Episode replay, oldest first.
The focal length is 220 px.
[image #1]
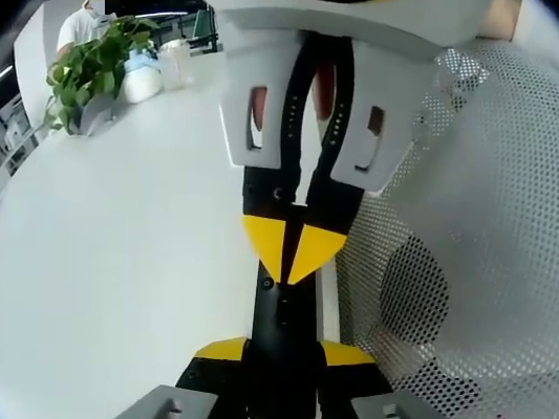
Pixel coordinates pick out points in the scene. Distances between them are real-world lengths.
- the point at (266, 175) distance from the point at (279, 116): 24 mm
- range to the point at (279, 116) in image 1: 77 mm
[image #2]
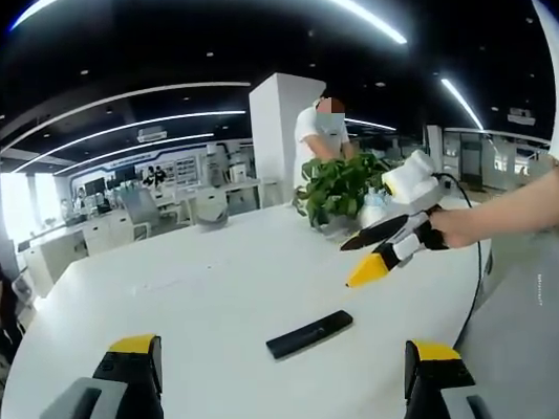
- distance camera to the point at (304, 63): 2843 mm
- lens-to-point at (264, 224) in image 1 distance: 98 mm
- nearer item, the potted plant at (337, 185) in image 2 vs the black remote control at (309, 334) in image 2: The black remote control
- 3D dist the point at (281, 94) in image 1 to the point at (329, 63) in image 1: 25 mm
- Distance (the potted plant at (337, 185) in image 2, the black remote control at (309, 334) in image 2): 558 mm
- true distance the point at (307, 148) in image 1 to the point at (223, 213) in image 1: 132 mm
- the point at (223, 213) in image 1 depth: 188 mm
